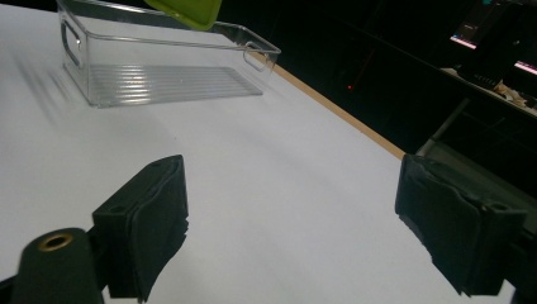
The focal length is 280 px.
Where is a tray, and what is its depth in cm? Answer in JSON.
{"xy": [141, 60], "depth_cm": 28.7}
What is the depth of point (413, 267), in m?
0.252
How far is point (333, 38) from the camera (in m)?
1.447
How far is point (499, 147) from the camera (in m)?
1.476
